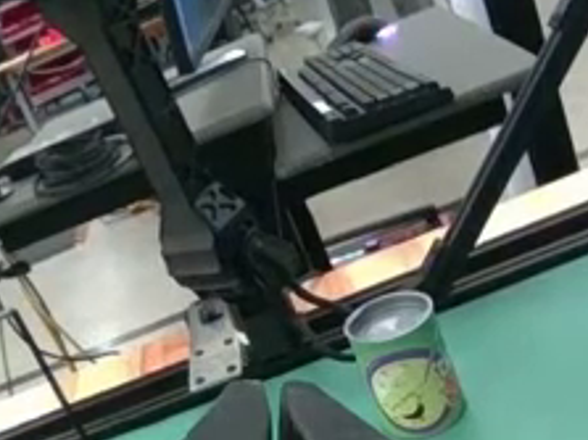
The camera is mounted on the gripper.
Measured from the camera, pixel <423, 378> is fifty-nine centimetres away.
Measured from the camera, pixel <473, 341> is sixty-nine centimetres away.
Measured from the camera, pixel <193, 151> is sixty-eight centimetres away.
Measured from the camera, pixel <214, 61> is one hundred forty-one centimetres away.
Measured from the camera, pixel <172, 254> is seventy-one centimetres away.
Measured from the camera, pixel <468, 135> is one hundred seven centimetres away.
